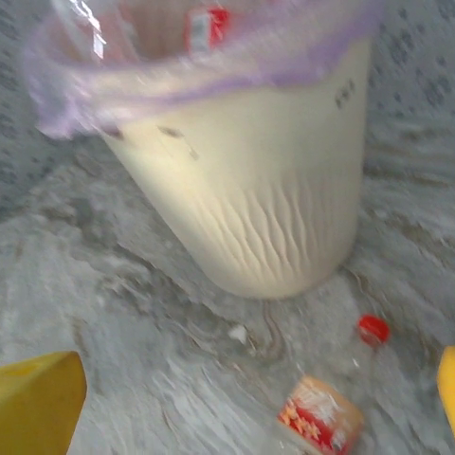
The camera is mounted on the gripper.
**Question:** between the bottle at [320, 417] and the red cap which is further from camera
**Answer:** The red cap

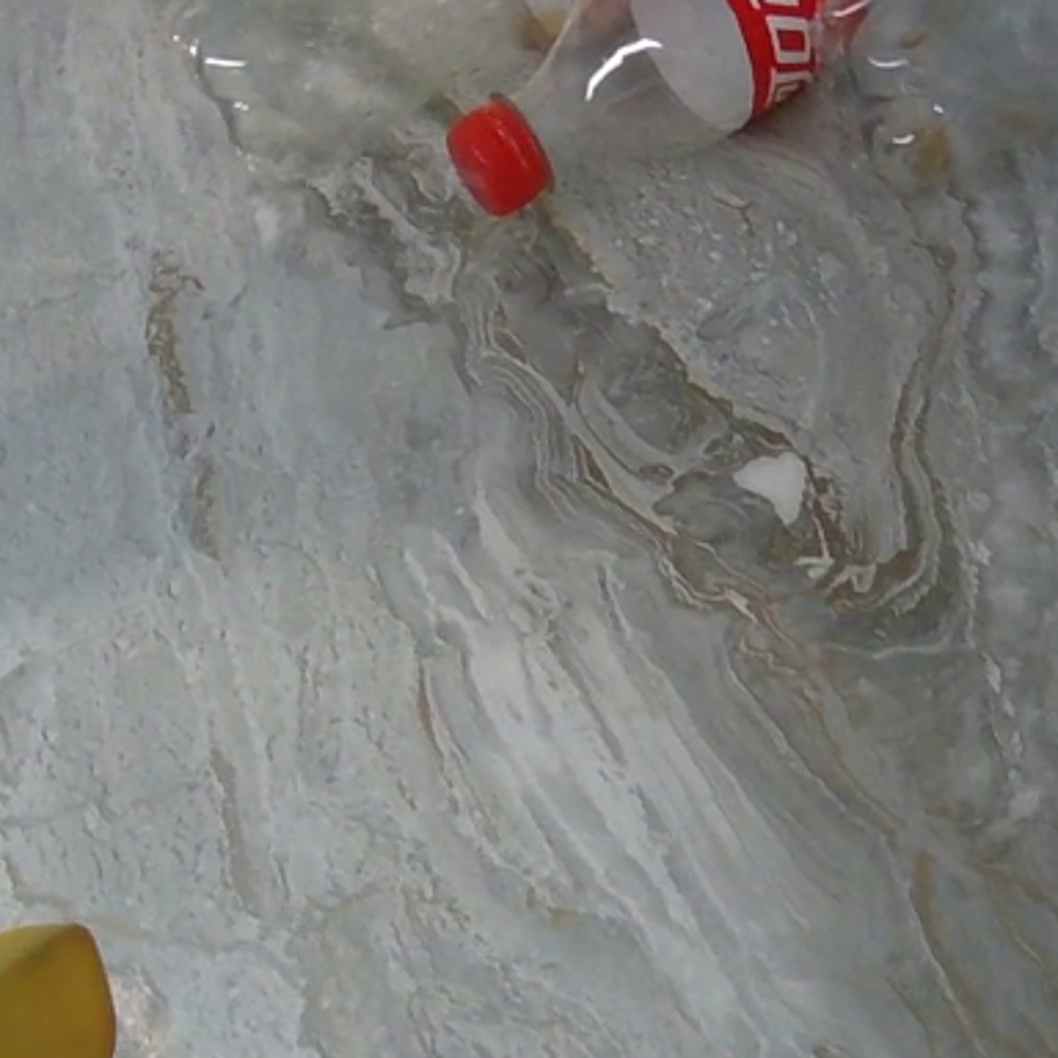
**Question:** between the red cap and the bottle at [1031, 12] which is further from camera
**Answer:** The bottle

